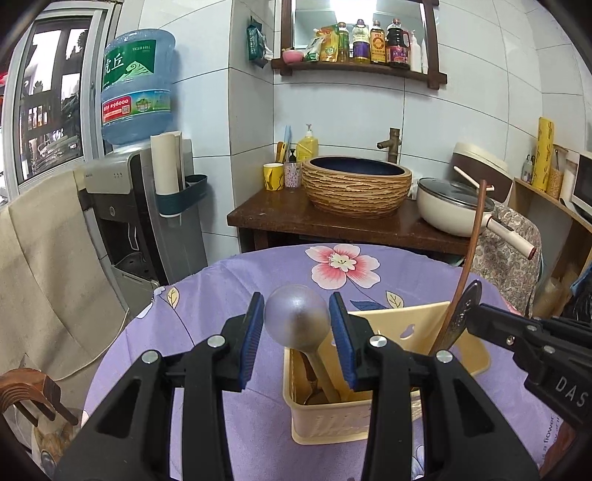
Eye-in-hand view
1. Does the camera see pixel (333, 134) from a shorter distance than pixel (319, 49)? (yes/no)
No.
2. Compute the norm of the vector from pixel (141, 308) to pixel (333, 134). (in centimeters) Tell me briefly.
Close to 109.7cm.
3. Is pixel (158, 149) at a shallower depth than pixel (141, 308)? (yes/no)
Yes.
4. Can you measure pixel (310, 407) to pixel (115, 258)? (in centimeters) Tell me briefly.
Around 90.9cm.
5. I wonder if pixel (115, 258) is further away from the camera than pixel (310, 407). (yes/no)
Yes.
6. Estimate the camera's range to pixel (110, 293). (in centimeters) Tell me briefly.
About 69.4cm.
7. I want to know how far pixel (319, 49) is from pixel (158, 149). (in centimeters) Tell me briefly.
72.9cm or so.
